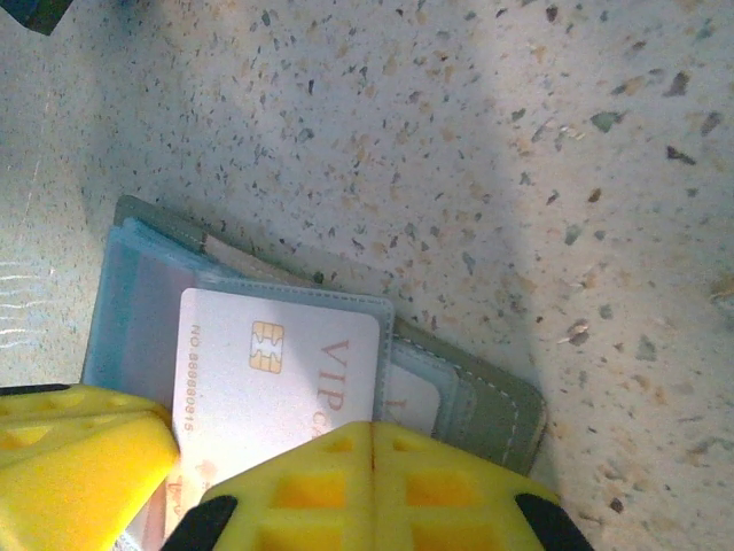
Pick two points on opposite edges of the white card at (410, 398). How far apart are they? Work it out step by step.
Physical size ≈ 1.1 cm
Opposite edges: (387, 391), (437, 408)
Size in the image = √((437 − 387)² + (408 − 391)²) = 53 px
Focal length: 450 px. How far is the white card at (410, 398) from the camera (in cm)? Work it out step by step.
Depth = focal length × physical size ÷ size in the image = 450 × 1.1 ÷ 53 = 9.3 cm
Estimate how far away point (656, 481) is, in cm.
6.7
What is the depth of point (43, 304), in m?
0.278
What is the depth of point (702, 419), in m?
0.063
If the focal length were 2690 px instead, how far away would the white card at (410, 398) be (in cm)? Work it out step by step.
Depth = focal length × physical size ÷ size in the image = 2690 × 1.1 ÷ 53 = 55.8 cm
